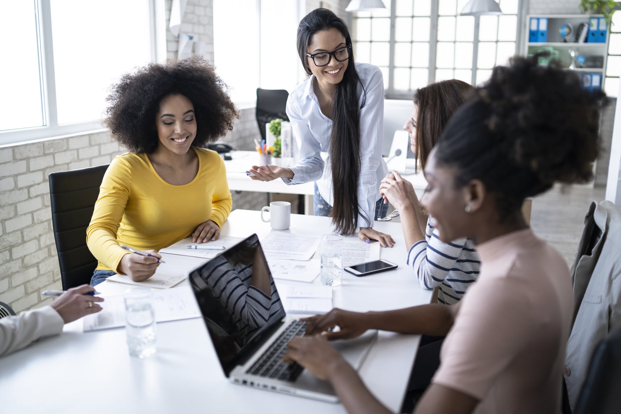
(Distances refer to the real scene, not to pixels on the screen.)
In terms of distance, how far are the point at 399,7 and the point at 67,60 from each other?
610cm

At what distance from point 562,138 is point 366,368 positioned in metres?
0.57

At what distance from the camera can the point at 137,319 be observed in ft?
3.52

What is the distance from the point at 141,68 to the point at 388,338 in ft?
5.01

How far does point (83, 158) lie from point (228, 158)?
948 mm

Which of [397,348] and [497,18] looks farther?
[497,18]

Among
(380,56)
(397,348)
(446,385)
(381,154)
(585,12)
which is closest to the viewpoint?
(446,385)

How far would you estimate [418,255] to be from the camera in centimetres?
143

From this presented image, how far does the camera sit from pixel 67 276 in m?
1.89

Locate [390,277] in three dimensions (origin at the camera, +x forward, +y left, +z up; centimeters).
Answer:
(153, -24, -21)

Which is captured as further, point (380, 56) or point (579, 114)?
point (380, 56)

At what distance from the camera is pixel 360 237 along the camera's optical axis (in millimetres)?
1910

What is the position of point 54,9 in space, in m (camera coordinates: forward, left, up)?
(2.72, 1.36, 1.05)

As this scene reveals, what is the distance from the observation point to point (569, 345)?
136 cm

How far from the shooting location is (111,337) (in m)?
1.17

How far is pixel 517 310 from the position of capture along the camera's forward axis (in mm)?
730

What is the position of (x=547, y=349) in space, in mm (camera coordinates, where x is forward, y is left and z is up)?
(773, -358, -215)

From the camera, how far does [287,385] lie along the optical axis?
0.94 meters

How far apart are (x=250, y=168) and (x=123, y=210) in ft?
4.81

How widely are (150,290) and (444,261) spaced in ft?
2.58

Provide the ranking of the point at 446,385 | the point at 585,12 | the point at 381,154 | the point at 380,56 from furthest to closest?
the point at 380,56 → the point at 585,12 → the point at 381,154 → the point at 446,385

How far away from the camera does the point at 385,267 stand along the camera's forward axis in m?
1.58

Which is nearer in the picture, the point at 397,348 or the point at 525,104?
the point at 525,104
